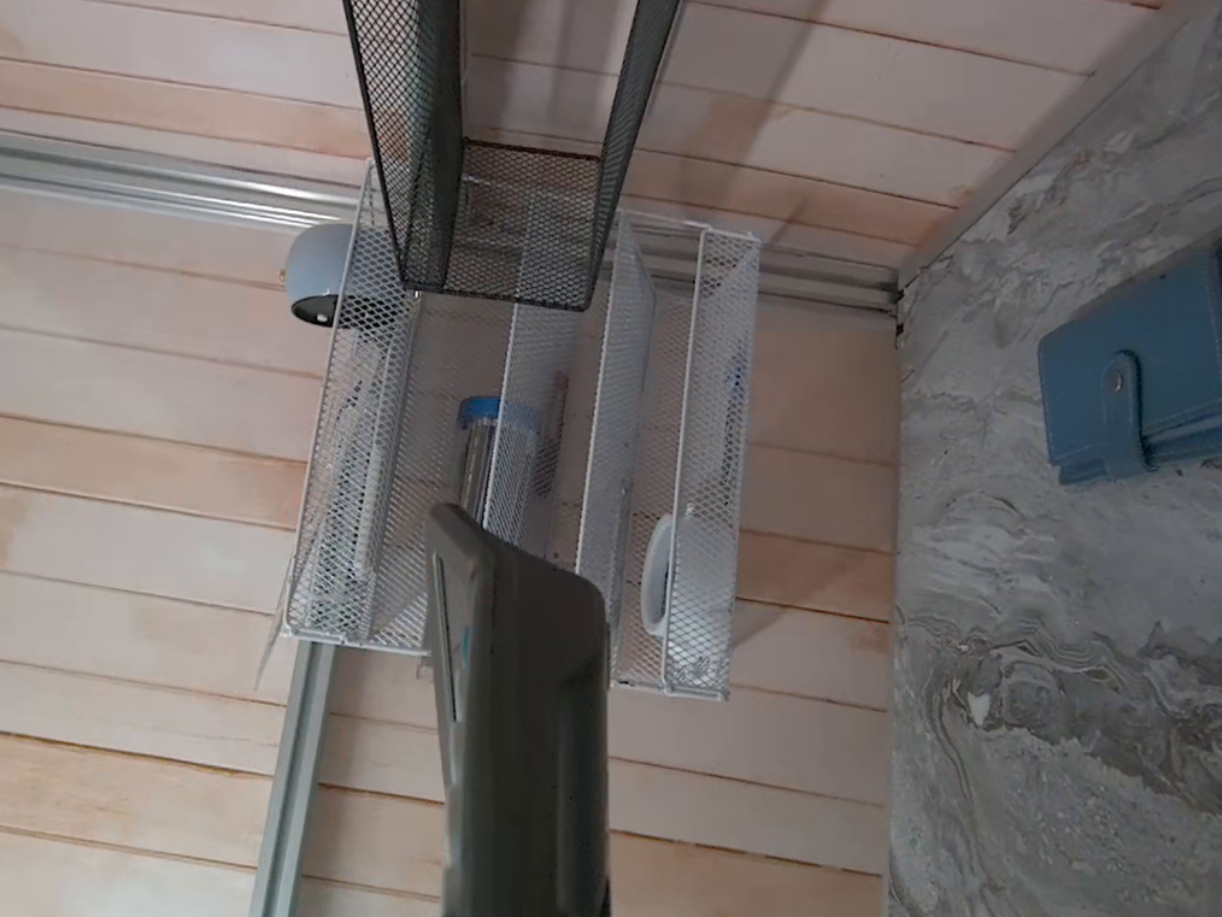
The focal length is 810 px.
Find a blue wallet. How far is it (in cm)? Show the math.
Position in the image: (1147, 377)
Endpoints: (1140, 275), (1162, 463)
Apparent size = sqrt((1162 - 1140)**2 + (463 - 275)**2) = 189 px
Physical size ~ 8.1 cm
Distance = focal length * physical size / apparent size = 810 * 8.1 / 189 = 34.7 cm
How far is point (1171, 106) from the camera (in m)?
0.39
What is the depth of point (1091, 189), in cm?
44.0
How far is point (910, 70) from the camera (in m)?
0.52
